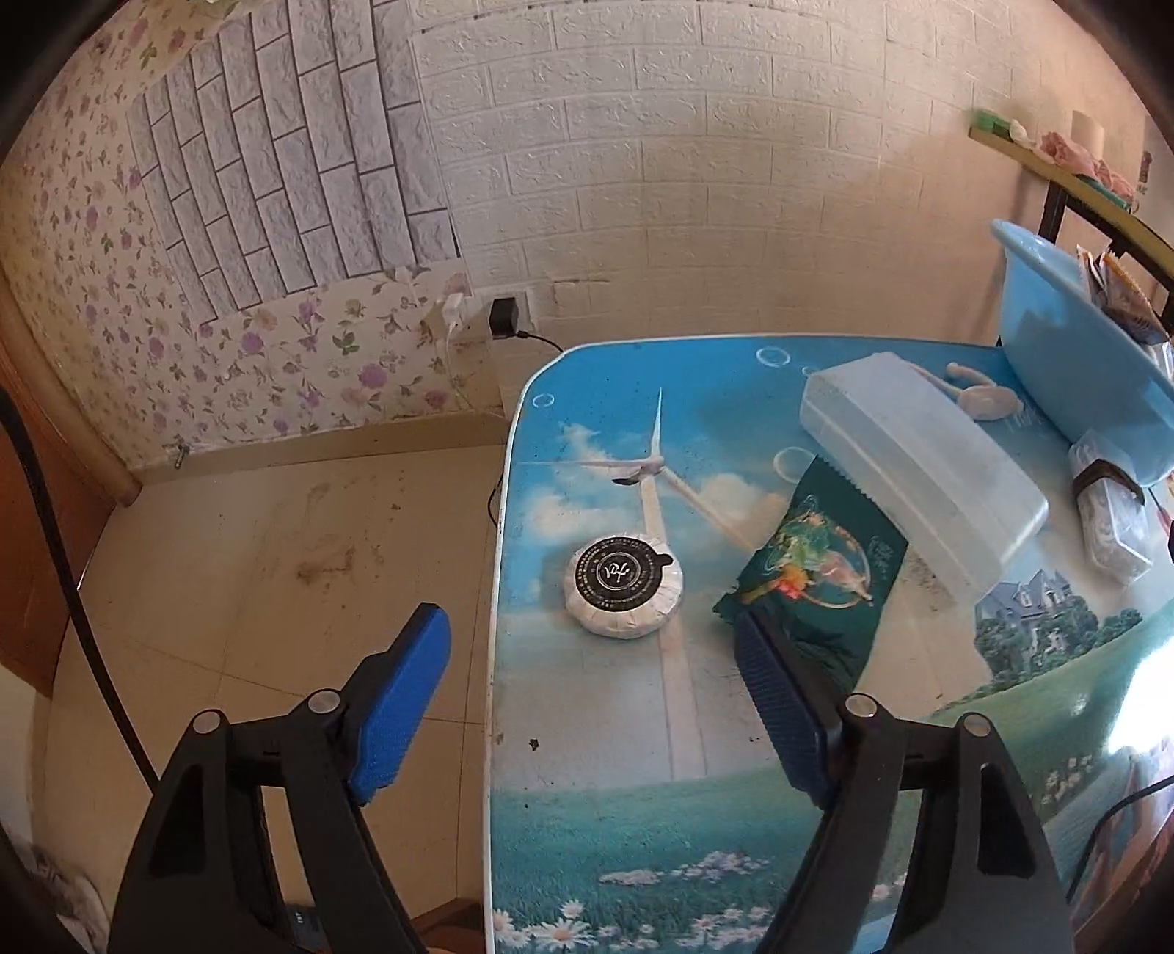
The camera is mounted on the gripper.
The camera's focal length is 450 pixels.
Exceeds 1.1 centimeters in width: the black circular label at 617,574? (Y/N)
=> Y.
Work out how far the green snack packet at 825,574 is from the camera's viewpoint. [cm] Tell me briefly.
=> Looks like 12.7 centimeters.
